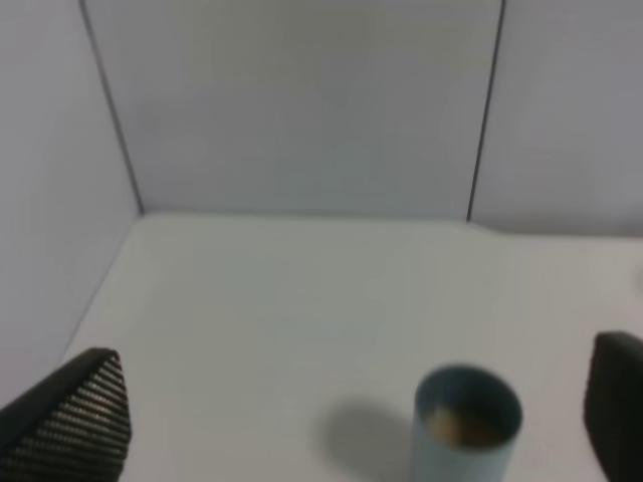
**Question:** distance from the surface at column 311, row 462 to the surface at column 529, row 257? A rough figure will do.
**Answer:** about 35 cm

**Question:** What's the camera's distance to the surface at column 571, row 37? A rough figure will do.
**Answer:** about 59 cm

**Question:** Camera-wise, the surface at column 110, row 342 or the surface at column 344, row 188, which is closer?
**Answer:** the surface at column 110, row 342

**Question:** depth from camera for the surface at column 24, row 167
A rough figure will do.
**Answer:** about 52 cm

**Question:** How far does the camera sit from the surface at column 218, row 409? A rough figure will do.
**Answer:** about 52 cm

